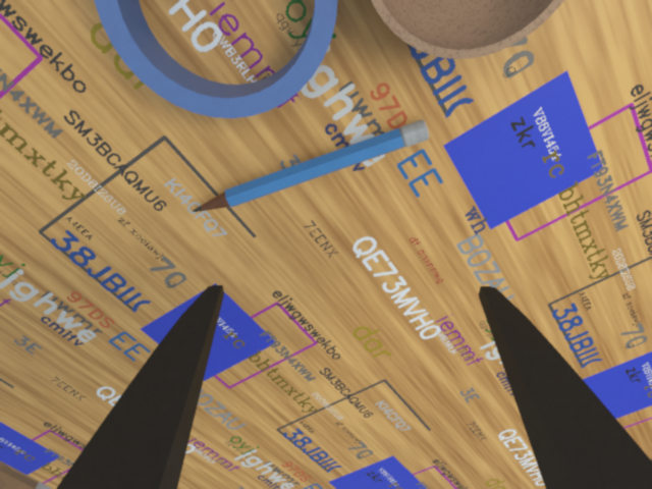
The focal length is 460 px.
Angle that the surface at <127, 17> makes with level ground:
89°
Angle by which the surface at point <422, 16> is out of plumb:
35°
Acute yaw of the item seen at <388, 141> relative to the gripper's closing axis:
20°
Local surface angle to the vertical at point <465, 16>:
38°
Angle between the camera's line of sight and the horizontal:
57°
